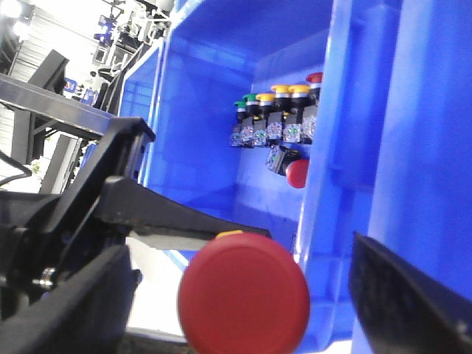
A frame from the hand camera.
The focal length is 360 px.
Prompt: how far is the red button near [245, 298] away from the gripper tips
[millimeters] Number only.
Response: 15

